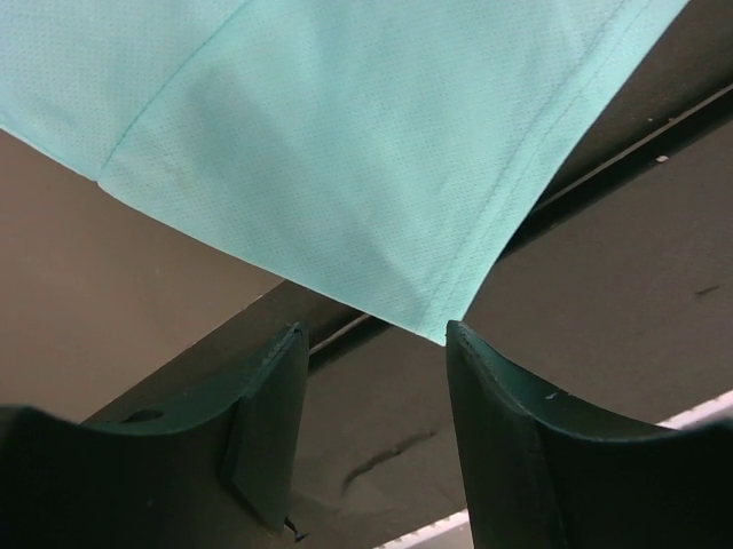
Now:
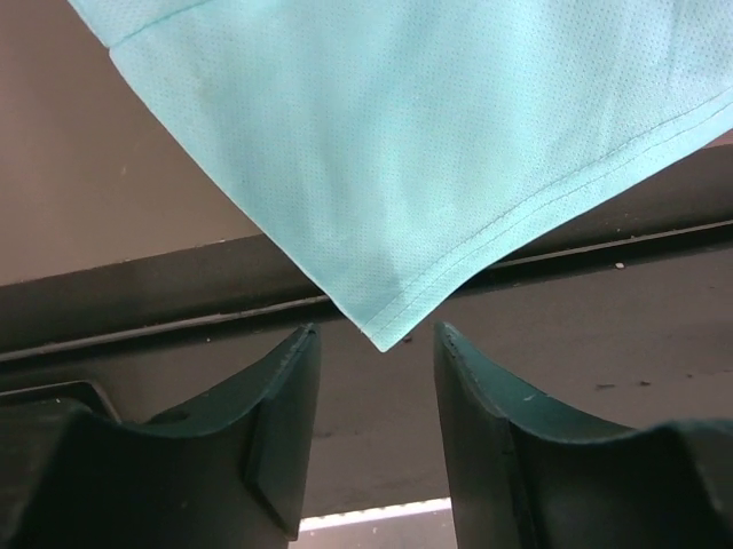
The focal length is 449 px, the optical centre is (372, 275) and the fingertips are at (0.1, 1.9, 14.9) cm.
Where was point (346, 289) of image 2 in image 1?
[385, 302]
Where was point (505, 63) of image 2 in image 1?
[433, 19]
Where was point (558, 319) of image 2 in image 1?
[616, 242]
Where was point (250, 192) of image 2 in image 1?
[258, 248]
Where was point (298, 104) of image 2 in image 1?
[263, 153]
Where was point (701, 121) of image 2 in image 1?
out of view
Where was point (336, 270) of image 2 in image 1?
[367, 288]
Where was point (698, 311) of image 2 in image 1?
out of view
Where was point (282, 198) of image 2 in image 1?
[288, 241]
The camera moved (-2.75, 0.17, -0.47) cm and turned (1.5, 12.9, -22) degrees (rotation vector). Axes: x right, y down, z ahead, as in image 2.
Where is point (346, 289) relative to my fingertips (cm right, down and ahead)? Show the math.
Match in image 1: (385, 302)
Lens distortion: small
Without the rotation = (385, 302) rotated by (-1.5, -12.9, 22) degrees = (271, 298)
Shift in x = 271 - 346 = -75 px
Pixels from centre = 271 - 372 = -101 px
Depth = (focal length · move right - pixels from centre · move ahead) / shift = (449 · (-2.75) - (-101) · (-0.47)) / (-75) = (-1234.75 - 47.47) / (-75) = -1282.22 / (-75) = 17.1 cm
Right of the camera = (x - centre x) · depth / focal length = (346 - 372) · 17.1 / 449 = -1.0 cm
Down from the camera = (y - centre y) · depth / focal length = (289 - 275) · 17.1 / 449 = 0.5 cm
Offset = (right, down, depth) - fingertips = (-1.0, 0.5, 17.1) - (0.1, 1.9, 14.9) = (-1.1, -1.4, 2.2) cm
Would closing now pinch that exact spot? no
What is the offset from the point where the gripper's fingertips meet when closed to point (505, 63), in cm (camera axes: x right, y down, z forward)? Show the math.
Match in image 1: (433, 19)
Lens distortion: small
Without the rotation = (433, 19) rotated by (-1.5, -12.9, 22) degrees = (419, 62)
Shift in x = 419 - 505 = -86 px
Pixels from centre = 419 - 372 = 47 px
Depth = (focal length · move right - pixels from centre · move ahead) / shift = (449 · (-2.75) - 47 · (-0.47)) / (-86) = (-1234.75 - (-22.09)) / (-86) = -1212.66 / (-86) = 14.1 cm
Right of the camera = (x - centre x) · depth / focal length = (505 - 372) · 14.1 / 449 = 4.2 cm
Down from the camera = (y - centre y) · depth / focal length = (63 - 275) · 14.1 / 449 = -6.7 cm
Offset = (right, down, depth) - fingertips = (4.2, -6.7, 14.1) - (0.1, 1.9, 14.9) = (4.1, -8.6, -0.8) cm
Would closing now pinch that exact spot? no
